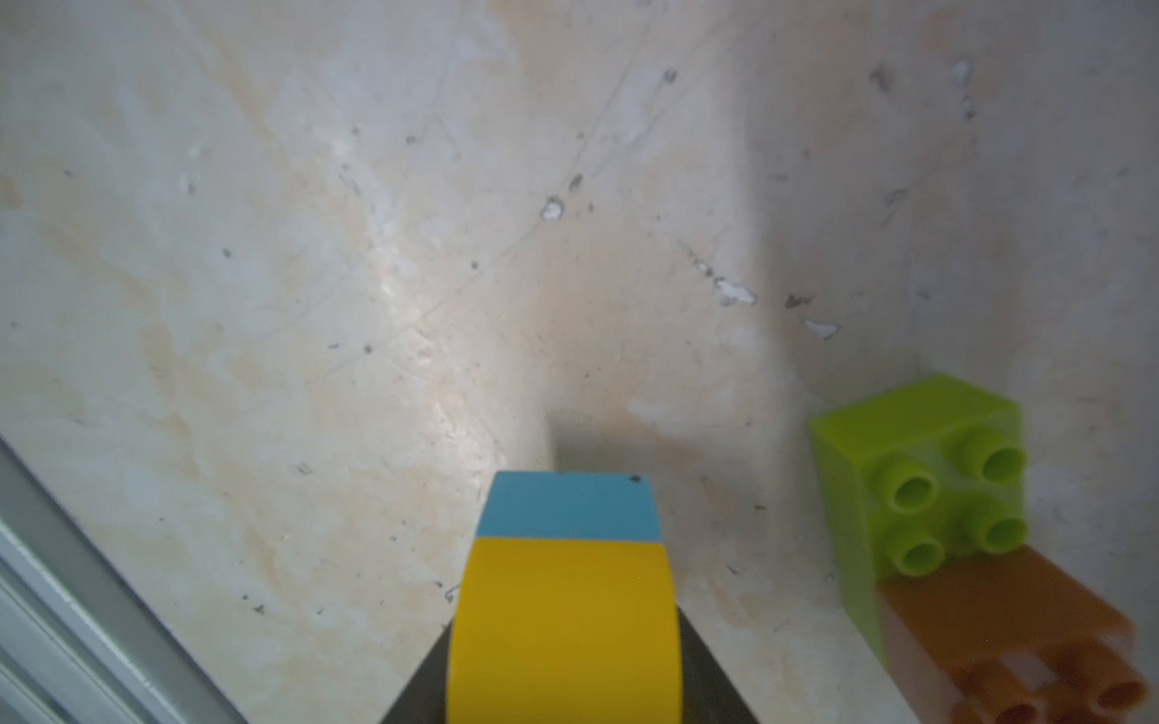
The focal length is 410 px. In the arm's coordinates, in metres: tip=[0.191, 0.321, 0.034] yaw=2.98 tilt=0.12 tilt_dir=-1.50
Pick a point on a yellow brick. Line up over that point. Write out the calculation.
Yellow brick: at (564, 634)
Where the gripper would land: (577, 543)
Offset right in the picture ≈ -0.001 m
Offset up in the picture ≈ 0.022 m (measured in the arm's xy plane; from this camera angle, the point appears below the landing spot)
Picture right, in the arm's axes = (cos(yaw), sin(yaw)) = (cos(2.98), sin(2.98)) = (-0.987, 0.161)
Picture up, in the arm's axes = (-sin(yaw), cos(yaw)) = (-0.161, -0.987)
Move = offset right × picture right + offset up × picture up = -0.001 × (-0.987, 0.161) + 0.022 × (-0.161, -0.987) = (-0.003, -0.022) m
New position = tip + move = (0.191, 0.321) + (-0.003, -0.022) = (0.188, 0.299) m
Distance to move = √((-0.003)² + (-0.022)²) = 0.022 m
Lined up already (within 0.02 m)? 0.022 ≥ 0.02, so no
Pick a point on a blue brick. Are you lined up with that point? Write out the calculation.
Blue brick: at (568, 508)
Where the gripper would land: (577, 543)
Offset right in the picture ≈ -0.001 m
Offset up in the picture ≈ 0.030 m
Picture right, in the arm's axes = (cos(yaw), sin(yaw)) = (cos(2.98), sin(2.98)) = (-0.987, 0.161)
Picture up, in the arm's axes = (-sin(yaw), cos(yaw)) = (-0.161, -0.987)
Move = offset right × picture right + offset up × picture up = -0.001 × (-0.987, 0.161) + 0.030 × (-0.161, -0.987) = (-0.004, -0.030) m
New position = tip + move = (0.191, 0.321) + (-0.004, -0.030) = (0.187, 0.291) m
Distance to move = √((-0.004)² + (-0.030)²) = 0.030 m
Lined up (within 0.02 m)? 0.030 ≥ 0.02, so no
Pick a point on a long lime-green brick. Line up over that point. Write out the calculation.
Long lime-green brick: at (902, 425)
Where the gripper would land: (577, 543)
Offset right in the picture ≈ 0.070 m
Offset up in the picture ≈ 0.043 m
Picture right, in the arm's axes = (cos(yaw), sin(yaw)) = (cos(2.98), sin(2.98)) = (-0.987, 0.161)
Picture up, in the arm's axes = (-sin(yaw), cos(yaw)) = (-0.161, -0.987)
Move = offset right × picture right + offset up × picture up = 0.070 × (-0.987, 0.161) + 0.043 × (-0.161, -0.987) = (-0.076, -0.031) m
New position = tip + move = (0.191, 0.321) + (-0.076, -0.031) = (0.115, 0.290) m
Distance to move = √((-0.076)² + (-0.031)²) = 0.082 m
Lined up already (within 0.02 m)? 0.082 ≥ 0.02, so no
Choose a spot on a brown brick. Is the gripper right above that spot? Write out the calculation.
Brown brick: at (1004, 603)
Where the gripper would land: (577, 543)
Offset right in the picture ≈ 0.087 m
Offset up in the picture ≈ 0.013 m (measured in the arm's xy plane; from this camera angle, the point appears below the landing spot)
Picture right, in the arm's axes = (cos(yaw), sin(yaw)) = (cos(2.98), sin(2.98)) = (-0.987, 0.161)
Picture up, in the arm's axes = (-sin(yaw), cos(yaw)) = (-0.161, -0.987)
Move = offset right × picture right + offset up × picture up = 0.087 × (-0.987, 0.161) + 0.013 × (-0.161, -0.987) = (-0.088, 0.001) m
New position = tip + move = (0.191, 0.321) + (-0.088, 0.001) = (0.103, 0.322) m
Distance to move = √((-0.088)² + 0.001²) = 0.088 m
Lined up (within 0.02 m)? 0.088 ≥ 0.02, so no
